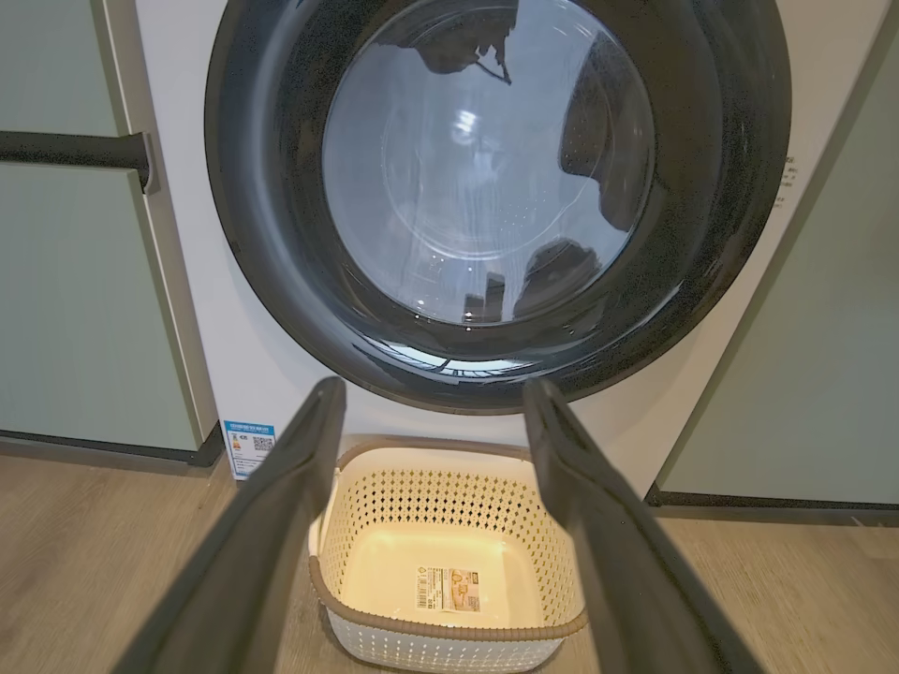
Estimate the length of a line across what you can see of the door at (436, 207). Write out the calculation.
Actual span ≈ 46.9 cm
Edge pixels: (216, 207), (771, 207)
Span in pixels = 771 - 216 = 555 px
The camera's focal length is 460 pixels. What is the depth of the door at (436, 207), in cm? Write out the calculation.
Distance from the camera = focal length × actual span / span in pixels = 460 × 46.9 / 555 = 38.9 cm
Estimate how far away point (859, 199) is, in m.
0.406
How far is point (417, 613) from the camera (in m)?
0.544
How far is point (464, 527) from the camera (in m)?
0.636
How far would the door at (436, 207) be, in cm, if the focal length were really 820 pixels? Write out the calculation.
Distance from the camera = focal length × actual span / span in pixels = 820 × 46.9 / 555 = 69.3 cm
